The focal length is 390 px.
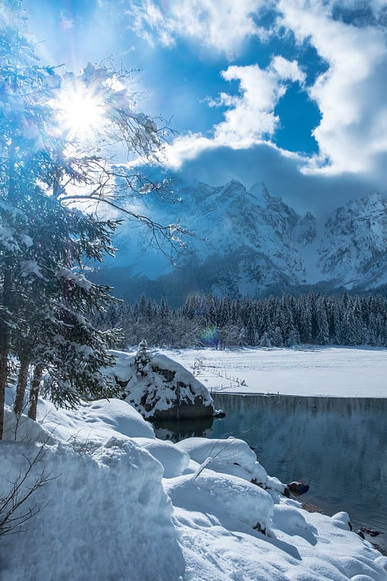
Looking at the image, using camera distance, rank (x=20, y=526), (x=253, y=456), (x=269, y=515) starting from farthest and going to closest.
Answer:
(x=253, y=456) → (x=269, y=515) → (x=20, y=526)

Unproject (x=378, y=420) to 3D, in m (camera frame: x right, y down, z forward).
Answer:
(14.64, 10.31, 31.02)

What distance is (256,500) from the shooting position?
29.6 ft

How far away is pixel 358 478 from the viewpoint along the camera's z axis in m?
19.1

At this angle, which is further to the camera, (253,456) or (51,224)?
(253,456)

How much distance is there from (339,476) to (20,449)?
1865cm

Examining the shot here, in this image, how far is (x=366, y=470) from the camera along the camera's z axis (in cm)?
2024

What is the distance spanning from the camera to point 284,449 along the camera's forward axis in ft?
77.3

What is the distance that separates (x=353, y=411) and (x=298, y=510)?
25660 mm

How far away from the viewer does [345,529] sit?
12.7 m

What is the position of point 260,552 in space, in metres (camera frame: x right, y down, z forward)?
(1.29, 5.05, 7.53)

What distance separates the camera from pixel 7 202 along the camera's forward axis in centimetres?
523

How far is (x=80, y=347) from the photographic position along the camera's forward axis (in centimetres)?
559

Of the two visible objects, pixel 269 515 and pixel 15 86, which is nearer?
pixel 15 86

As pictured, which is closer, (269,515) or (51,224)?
(51,224)

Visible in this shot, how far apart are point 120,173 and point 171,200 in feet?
2.74

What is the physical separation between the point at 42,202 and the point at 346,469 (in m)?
20.8

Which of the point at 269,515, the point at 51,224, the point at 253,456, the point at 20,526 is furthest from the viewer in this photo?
the point at 253,456

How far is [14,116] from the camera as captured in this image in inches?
195

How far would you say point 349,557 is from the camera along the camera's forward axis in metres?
9.89

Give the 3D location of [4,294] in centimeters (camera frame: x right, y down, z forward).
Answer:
(-261, 6, 536)

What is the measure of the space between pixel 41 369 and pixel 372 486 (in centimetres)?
1769

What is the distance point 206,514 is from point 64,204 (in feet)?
22.1
